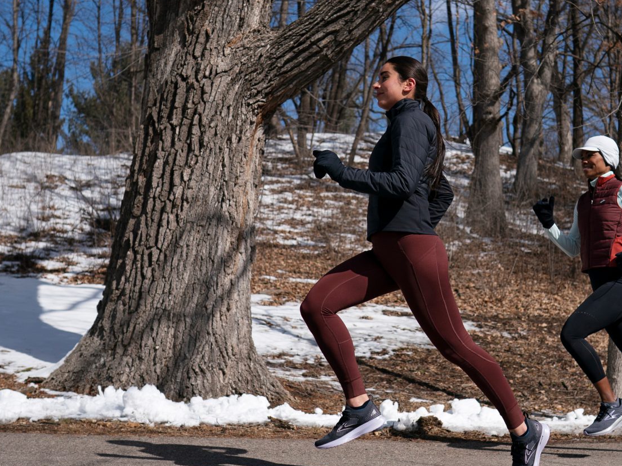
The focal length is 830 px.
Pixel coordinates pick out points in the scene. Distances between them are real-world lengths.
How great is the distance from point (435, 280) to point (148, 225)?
271 centimetres

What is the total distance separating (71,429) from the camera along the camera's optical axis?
17.5ft

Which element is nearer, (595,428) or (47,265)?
(595,428)

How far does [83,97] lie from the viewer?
31404 millimetres

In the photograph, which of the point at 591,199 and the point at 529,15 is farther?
the point at 529,15

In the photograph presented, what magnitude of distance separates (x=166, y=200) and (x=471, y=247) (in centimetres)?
1075

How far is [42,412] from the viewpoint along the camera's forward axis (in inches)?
220

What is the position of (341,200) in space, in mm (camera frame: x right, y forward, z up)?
(744, 19520, 766)

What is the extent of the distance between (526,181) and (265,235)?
24.6 ft

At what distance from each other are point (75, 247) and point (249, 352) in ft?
28.8

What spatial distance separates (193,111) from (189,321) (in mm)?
1478

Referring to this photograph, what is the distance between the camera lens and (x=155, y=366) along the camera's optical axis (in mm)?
6072

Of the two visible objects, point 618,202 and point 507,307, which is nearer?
point 618,202

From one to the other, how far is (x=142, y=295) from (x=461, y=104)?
27.6 m

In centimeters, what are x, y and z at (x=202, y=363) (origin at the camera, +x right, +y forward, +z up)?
(-74, 608, -91)

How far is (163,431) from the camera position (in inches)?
213

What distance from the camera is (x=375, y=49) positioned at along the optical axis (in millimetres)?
24650

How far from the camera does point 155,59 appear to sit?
6.26m

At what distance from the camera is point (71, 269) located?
489 inches

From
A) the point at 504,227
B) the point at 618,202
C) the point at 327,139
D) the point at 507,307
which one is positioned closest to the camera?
the point at 618,202

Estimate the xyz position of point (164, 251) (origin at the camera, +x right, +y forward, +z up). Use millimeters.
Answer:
(-1012, 6033, -119)

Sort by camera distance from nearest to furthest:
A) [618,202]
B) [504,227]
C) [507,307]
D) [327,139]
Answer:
1. [618,202]
2. [507,307]
3. [504,227]
4. [327,139]

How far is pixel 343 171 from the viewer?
367 cm
